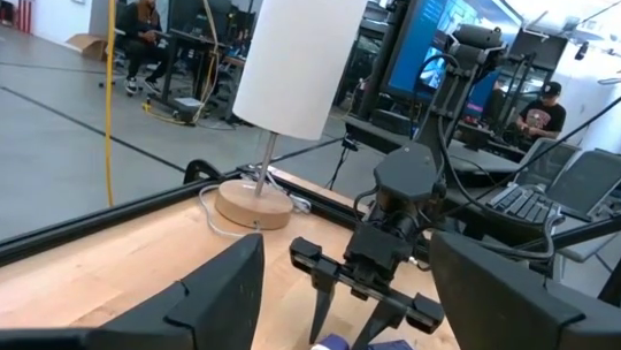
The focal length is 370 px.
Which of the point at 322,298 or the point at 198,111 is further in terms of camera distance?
the point at 198,111

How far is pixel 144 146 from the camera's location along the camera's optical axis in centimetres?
334.1

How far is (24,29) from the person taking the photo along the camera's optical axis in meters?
5.732

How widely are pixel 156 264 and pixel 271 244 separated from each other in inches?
7.28

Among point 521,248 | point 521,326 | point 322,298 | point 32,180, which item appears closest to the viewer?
point 521,326

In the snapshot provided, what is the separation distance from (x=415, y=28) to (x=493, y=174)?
0.474m

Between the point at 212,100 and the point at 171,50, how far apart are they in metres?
0.862

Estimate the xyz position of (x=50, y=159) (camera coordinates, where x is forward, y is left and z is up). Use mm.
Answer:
(2567, 1809, 108)

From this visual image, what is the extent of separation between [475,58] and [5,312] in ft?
1.963

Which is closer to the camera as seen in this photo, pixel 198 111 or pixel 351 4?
pixel 351 4

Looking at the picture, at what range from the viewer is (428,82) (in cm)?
118.0

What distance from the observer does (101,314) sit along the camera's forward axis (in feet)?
1.194

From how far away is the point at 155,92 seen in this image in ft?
16.027

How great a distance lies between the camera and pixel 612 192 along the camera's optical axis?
1.498 meters

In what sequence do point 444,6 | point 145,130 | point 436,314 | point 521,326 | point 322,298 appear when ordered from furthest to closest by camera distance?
point 145,130 → point 444,6 → point 322,298 → point 436,314 → point 521,326

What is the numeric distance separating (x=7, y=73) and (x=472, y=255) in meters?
5.528

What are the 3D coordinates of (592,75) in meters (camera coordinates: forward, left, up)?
(4.751, -3.630, 1.280)

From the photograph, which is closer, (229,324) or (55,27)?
(229,324)

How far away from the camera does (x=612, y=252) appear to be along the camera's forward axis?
10.144 ft

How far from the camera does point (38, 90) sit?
12.917 feet

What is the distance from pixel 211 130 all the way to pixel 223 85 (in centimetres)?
89.6

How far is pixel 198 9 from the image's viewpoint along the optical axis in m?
4.339

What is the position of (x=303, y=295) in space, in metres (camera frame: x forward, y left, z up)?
(0.492, 0.010, -0.159)
